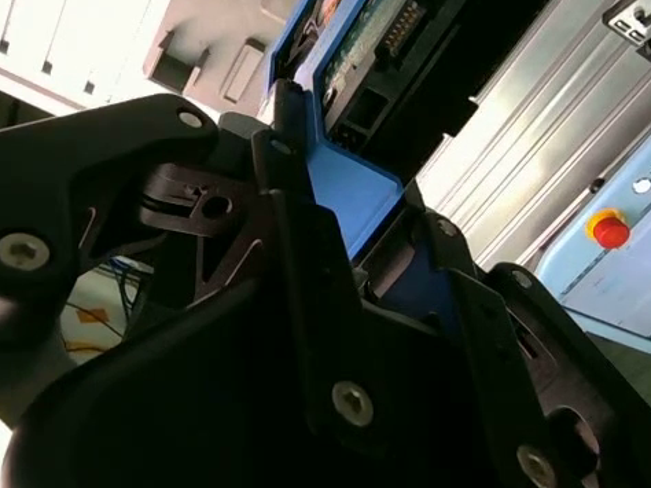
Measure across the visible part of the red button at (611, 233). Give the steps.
Physical size ≈ 3.2 cm
Edges: (600, 221), (623, 245)
Size in the image = √((623 - 600)² + (245 - 221)²) = 33 px
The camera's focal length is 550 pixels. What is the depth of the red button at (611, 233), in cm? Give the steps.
Distance from the camera = focal length × physical size / size in the image = 550 × 3.2 / 33 = 53.3 cm
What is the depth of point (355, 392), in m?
0.070
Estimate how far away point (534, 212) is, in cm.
56.1
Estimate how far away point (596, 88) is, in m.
0.491
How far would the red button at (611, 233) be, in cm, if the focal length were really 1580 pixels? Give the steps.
Distance from the camera = focal length × physical size / size in the image = 1580 × 3.2 / 33 = 153.2 cm
